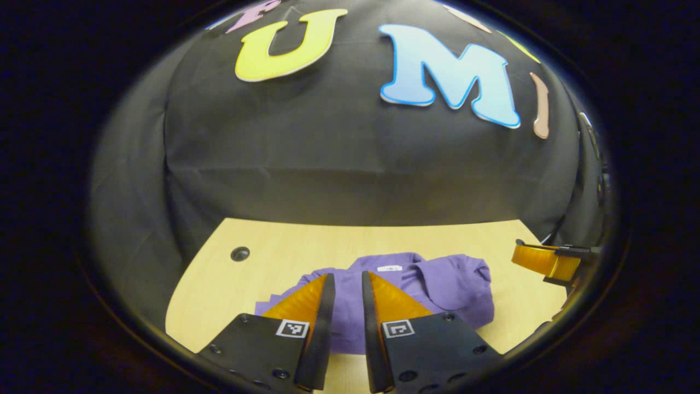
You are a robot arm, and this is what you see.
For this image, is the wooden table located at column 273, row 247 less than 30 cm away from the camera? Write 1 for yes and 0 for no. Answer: 0
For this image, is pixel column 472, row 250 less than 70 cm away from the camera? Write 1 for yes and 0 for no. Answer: 1
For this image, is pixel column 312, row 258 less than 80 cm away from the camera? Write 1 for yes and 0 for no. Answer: 1
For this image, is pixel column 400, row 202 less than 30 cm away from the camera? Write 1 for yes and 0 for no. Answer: 0
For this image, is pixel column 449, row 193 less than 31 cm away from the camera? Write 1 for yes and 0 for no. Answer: 0
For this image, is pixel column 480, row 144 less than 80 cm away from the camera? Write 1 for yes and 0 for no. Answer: 1
